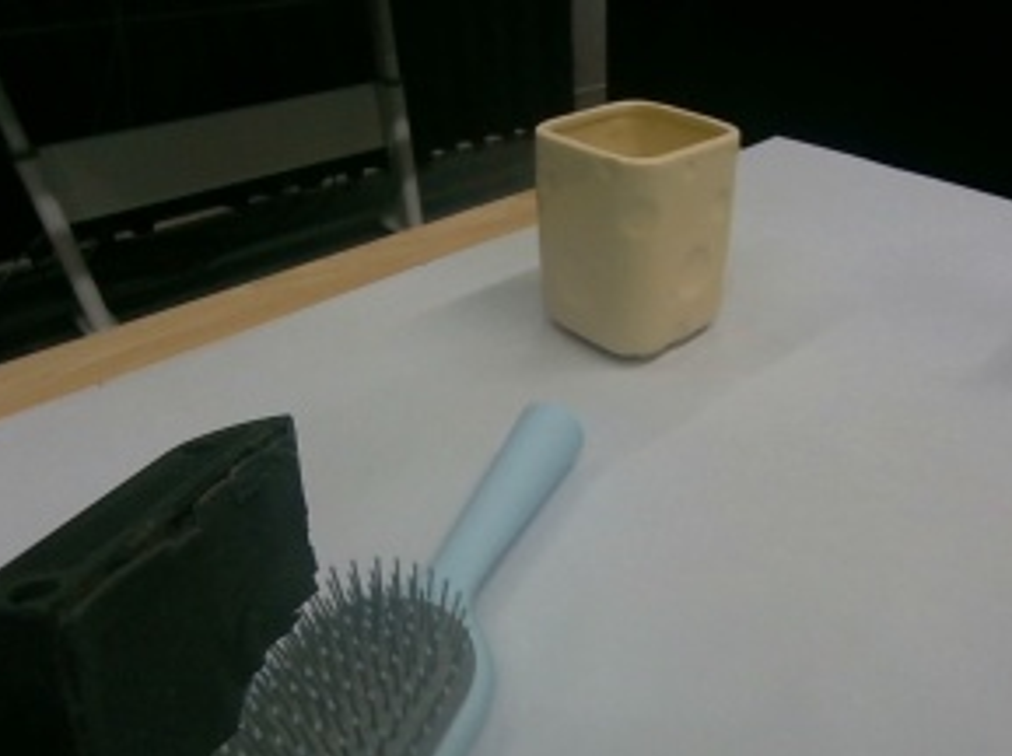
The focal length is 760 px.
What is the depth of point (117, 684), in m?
0.060
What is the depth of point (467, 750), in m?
0.231
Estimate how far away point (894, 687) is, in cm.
25.6
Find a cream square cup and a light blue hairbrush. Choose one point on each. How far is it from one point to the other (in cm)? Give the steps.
Cream square cup: pixel (639, 225), depth ≈ 35.9 cm
Light blue hairbrush: pixel (393, 659), depth ≈ 22.7 cm
Gap in the image plane ≈ 18.2 cm
Depth gap = 35.9 - 22.7 = 13.2 cm
Straight-line distance = √(gap in the image plane² + depth gap²) = √(18.2² + 13.2²) = 22.5 cm
